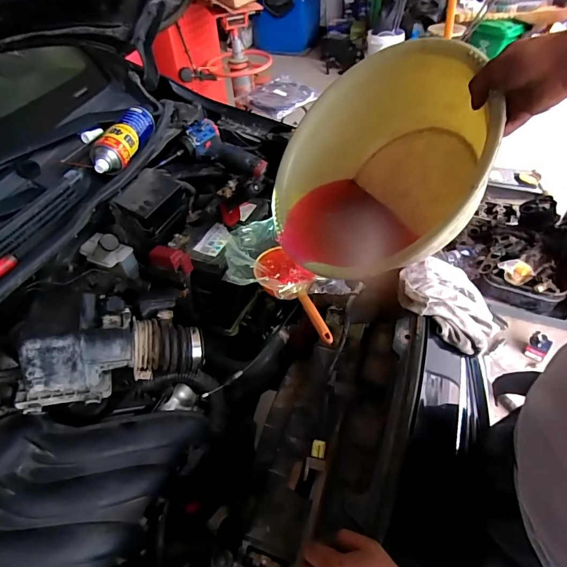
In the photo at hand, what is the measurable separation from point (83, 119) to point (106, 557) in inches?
31.05

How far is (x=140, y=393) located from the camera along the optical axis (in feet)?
1.992

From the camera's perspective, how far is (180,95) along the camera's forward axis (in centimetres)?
102.8

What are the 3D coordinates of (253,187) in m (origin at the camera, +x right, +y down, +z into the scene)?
(-0.053, -0.168, 0.693)

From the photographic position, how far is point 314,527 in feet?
1.775

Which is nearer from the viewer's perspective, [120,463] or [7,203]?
[120,463]

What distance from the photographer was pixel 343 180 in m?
0.770

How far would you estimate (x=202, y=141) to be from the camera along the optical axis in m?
0.902

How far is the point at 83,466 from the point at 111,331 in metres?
0.186

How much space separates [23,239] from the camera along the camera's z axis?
0.632 m

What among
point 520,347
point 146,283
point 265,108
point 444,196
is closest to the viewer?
point 444,196

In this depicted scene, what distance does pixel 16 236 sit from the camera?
24.57 inches

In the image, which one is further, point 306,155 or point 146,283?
point 146,283

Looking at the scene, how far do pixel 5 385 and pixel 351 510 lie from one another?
541 millimetres

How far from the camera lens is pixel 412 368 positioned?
56.9cm

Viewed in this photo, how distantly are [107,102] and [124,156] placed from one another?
0.289 metres

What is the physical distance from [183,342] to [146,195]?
36.0 centimetres

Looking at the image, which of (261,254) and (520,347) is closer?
(261,254)

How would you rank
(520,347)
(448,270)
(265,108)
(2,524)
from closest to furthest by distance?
(2,524), (448,270), (520,347), (265,108)

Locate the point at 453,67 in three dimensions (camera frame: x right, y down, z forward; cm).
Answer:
(23.9, -30.5, 57.2)

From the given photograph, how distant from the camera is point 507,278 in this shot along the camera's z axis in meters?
1.577

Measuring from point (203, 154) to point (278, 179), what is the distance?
259mm

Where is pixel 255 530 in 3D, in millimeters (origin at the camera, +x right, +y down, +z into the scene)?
(-39, 343, 535)
